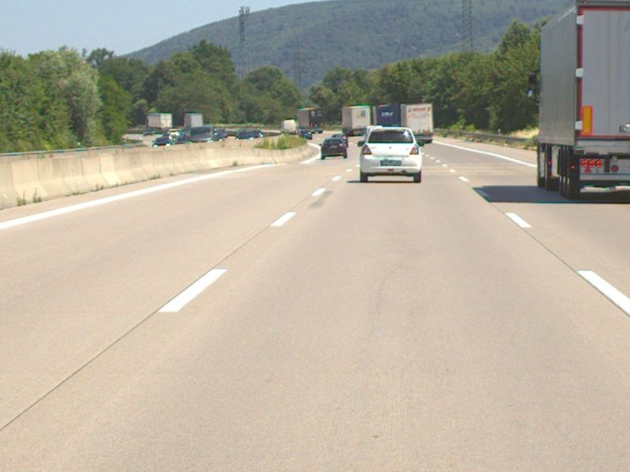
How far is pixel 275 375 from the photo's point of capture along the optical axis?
1560 centimetres

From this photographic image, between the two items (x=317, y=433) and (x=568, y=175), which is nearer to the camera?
(x=317, y=433)

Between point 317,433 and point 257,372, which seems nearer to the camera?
point 317,433

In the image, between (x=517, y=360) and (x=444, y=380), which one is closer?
(x=444, y=380)

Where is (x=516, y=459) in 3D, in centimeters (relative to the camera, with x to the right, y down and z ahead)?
(91, 101, 1176)

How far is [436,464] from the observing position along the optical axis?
11.6 meters

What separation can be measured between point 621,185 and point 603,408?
1419 inches

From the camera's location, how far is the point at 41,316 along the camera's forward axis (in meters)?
20.2

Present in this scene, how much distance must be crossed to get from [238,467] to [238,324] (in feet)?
25.8

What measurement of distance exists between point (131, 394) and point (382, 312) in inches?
242

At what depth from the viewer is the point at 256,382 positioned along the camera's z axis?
15144mm

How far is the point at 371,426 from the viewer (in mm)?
13011

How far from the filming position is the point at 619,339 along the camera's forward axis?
18236mm

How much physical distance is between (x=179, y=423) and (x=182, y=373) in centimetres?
271

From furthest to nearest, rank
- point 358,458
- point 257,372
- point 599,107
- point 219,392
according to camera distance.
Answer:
point 599,107, point 257,372, point 219,392, point 358,458

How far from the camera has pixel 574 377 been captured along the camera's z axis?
15546 mm

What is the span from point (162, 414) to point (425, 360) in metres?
3.39

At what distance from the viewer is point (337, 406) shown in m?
14.0

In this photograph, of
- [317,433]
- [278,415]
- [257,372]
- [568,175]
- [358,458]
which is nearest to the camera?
[358,458]

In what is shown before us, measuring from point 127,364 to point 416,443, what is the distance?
4.23 m

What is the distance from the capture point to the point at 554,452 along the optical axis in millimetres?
11951

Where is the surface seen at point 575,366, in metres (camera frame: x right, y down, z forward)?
(1.63, 0.82, 16.19)

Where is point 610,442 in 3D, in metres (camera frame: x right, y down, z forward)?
(1.40, 0.98, 12.28)
